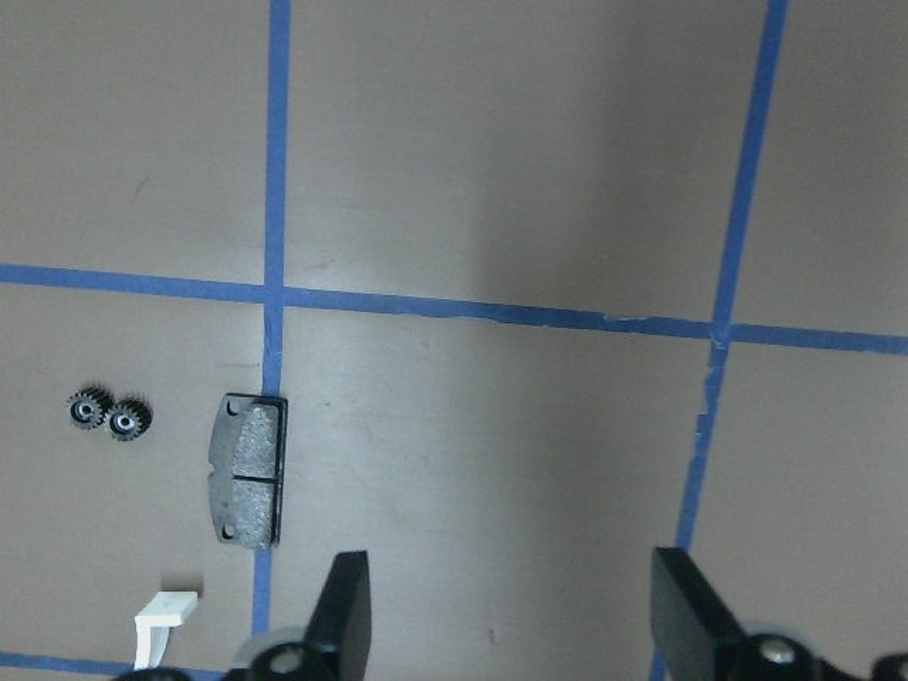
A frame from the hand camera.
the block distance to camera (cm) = 36.5
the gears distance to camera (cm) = 35.7
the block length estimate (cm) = 9.0
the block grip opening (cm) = 4.2
